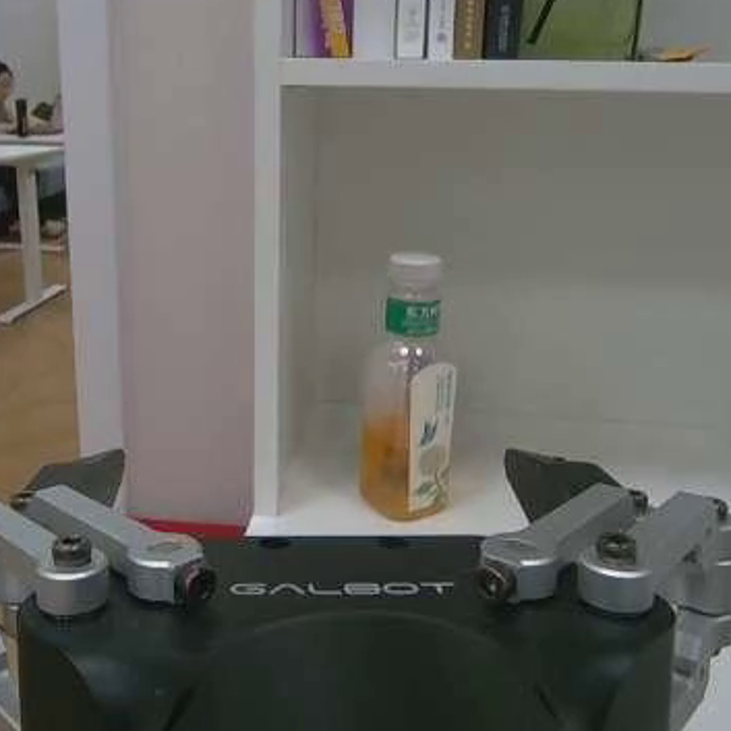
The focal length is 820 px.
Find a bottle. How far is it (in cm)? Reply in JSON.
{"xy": [406, 379], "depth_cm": 60.0}
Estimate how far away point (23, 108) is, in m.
4.949
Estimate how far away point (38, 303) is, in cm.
382.0
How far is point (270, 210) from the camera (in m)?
0.572
